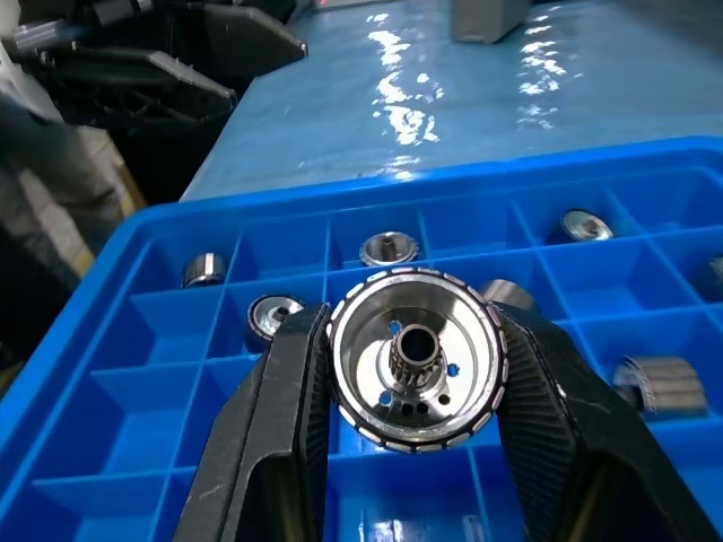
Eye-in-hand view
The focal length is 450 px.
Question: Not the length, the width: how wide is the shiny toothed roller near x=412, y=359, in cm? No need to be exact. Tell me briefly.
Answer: The shiny toothed roller near x=412, y=359: about 3 cm.

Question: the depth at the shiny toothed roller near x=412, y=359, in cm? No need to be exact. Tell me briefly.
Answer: It's roughly 9 cm from the lens.

